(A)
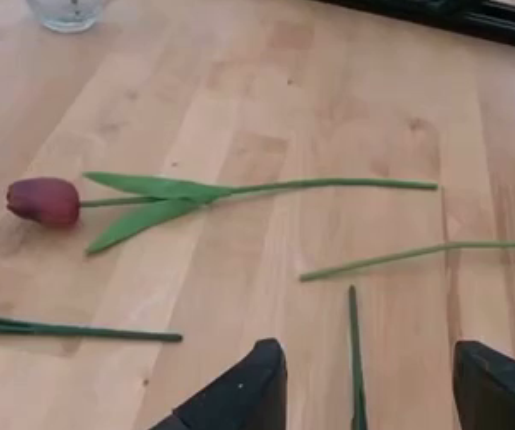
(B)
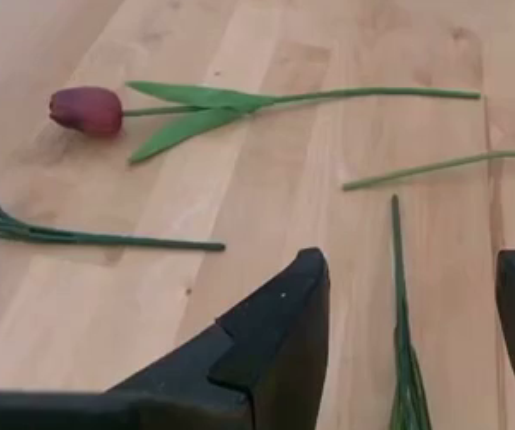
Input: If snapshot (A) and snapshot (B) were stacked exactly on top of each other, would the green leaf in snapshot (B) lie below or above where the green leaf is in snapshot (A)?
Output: above
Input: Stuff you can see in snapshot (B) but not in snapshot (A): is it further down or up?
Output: down
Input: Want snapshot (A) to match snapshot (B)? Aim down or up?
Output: down
